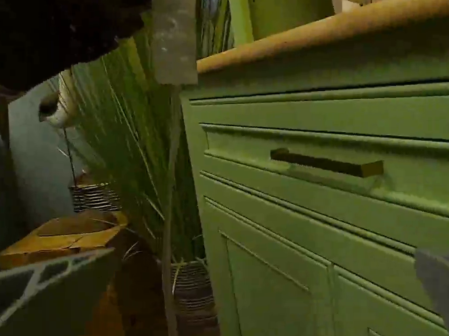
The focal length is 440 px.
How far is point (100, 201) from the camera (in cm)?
160.9
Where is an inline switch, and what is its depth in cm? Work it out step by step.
Pixel: (175, 34)
Edges: (150, 30), (196, 29)
Size in pixels = sqrt((196 - 150)**2 + (30 - 29)**2) = 46 px
Actual size ~ 2.8 cm
Distance = focal length * actual size / size in pixels = 440 * 2.8 / 46 = 26.8 cm
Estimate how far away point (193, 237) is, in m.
1.34
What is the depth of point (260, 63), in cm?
50.9
